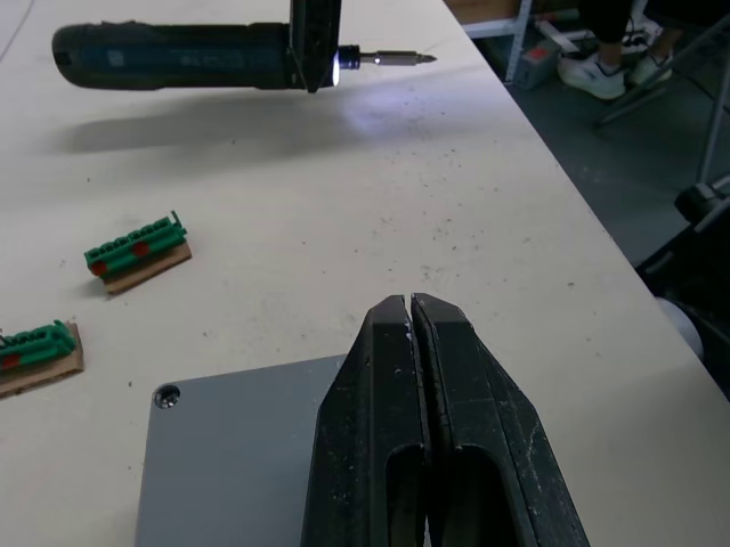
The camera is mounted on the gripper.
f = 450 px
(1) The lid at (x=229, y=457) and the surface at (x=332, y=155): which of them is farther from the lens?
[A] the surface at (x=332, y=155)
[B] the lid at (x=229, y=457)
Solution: A
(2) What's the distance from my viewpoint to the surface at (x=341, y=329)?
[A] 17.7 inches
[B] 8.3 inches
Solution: B
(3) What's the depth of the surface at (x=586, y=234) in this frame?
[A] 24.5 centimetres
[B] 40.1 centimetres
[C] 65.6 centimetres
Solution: A
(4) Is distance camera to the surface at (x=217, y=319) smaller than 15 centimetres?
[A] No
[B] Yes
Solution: A
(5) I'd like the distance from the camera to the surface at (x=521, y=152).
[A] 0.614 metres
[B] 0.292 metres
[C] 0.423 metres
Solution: B
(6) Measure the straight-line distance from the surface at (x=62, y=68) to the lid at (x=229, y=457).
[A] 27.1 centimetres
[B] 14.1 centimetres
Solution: A
